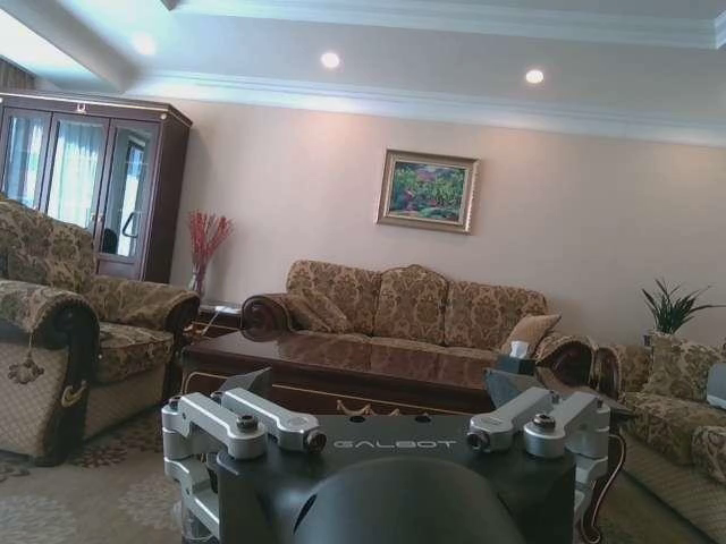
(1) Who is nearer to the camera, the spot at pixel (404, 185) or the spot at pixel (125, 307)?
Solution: The spot at pixel (125, 307).
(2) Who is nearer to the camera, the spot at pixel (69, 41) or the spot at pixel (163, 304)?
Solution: The spot at pixel (163, 304).
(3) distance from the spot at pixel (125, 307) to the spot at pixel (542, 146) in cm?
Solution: Roughly 329 cm.
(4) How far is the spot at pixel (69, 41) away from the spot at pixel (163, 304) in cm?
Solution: Roughly 245 cm.
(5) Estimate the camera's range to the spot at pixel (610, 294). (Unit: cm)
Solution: Roughly 354 cm.
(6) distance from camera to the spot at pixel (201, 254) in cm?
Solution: Roughly 369 cm.
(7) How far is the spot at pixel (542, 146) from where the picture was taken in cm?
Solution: Roughly 363 cm.
